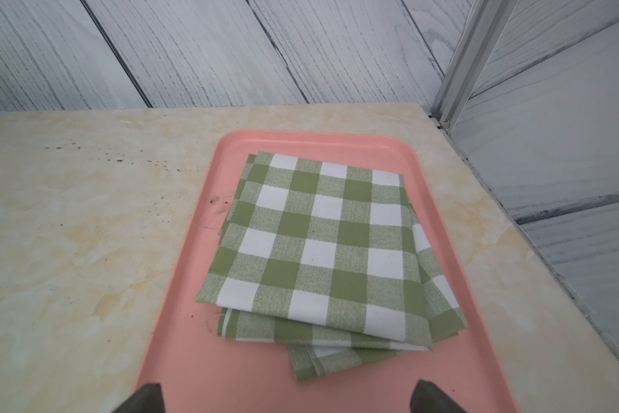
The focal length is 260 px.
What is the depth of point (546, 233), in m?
0.273
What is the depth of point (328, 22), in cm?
31.8
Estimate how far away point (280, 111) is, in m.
0.352
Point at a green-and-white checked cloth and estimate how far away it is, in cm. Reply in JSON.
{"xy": [322, 258], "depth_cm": 19.1}
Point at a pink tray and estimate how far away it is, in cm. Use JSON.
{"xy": [239, 408], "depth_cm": 14.8}
